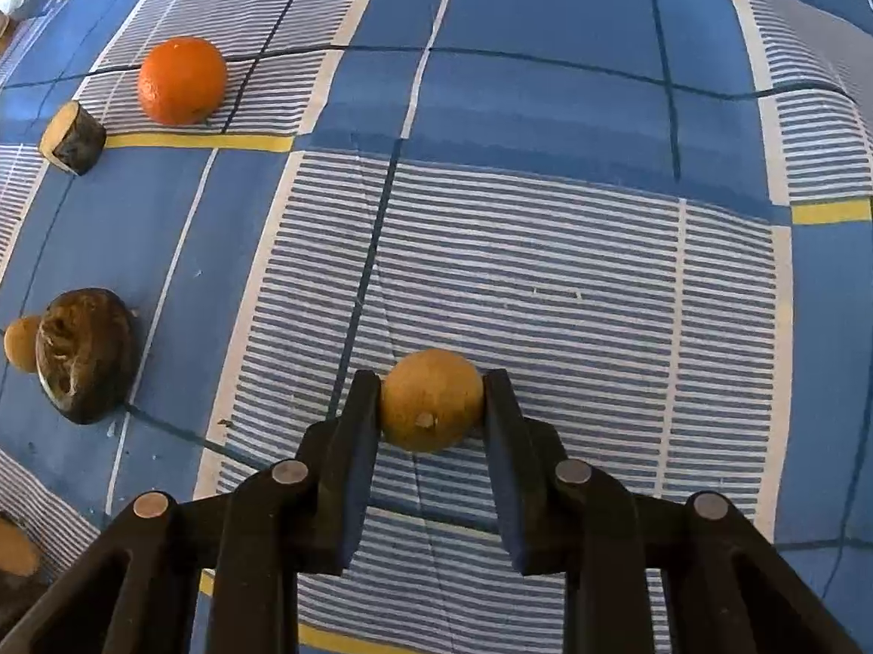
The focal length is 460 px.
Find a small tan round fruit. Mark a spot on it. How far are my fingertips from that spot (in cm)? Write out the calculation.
Where the fingertips would meet: pixel (434, 387), depth ≈ 12.9 cm
Small tan round fruit: pixel (432, 394), depth ≈ 10.5 cm
Forward = object depth - fingertip depth = 10.5 - 12.9 = -2.4 cm
Right of the fingertips ≈ -0.1 cm
Down from the fingertips ≈ -0.5 cm
Straight-line distance = √(forward² + right² + down²) = √((-2.4)² + (-0.1)² + (-0.5)²) = 2.5 cm
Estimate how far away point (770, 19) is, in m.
0.130
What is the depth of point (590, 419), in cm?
11.4
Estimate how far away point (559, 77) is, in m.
0.153
